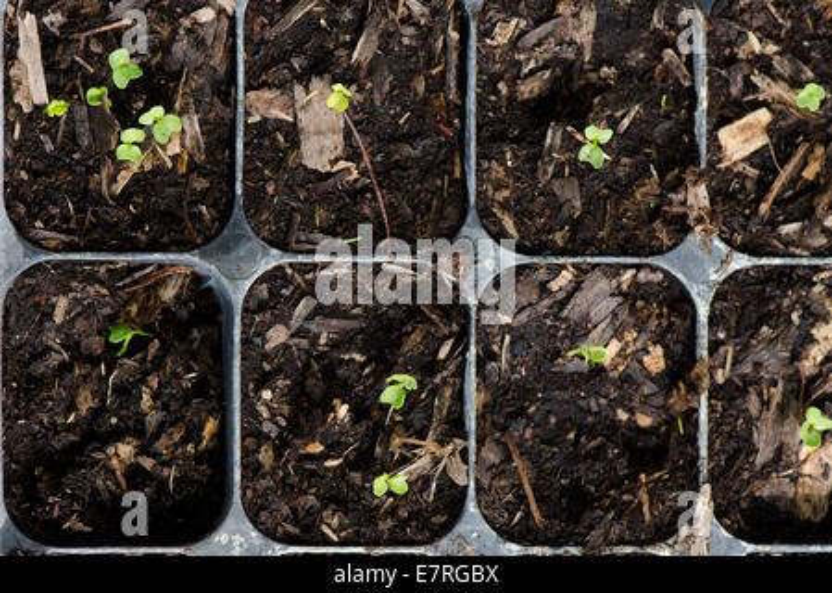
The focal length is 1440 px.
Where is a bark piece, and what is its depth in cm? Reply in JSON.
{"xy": [319, 126], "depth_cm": 29.1}
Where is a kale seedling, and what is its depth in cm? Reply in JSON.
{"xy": [341, 106], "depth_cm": 28.8}
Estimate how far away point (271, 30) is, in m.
0.291
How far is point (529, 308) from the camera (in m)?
0.293
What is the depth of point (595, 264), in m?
0.292
